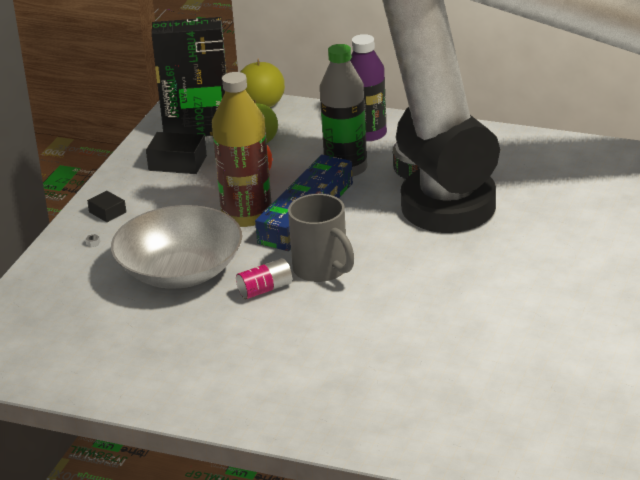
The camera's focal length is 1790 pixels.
the point at <288, 251> distance from the box @ <307, 183> = 0.11 metres
viewer distance to the mug @ <319, 238> = 2.16 metres
depth to the point at <362, 85> = 2.35 metres
point-to-point distance the mug @ <319, 238>–the block @ <106, 206> = 0.33 metres
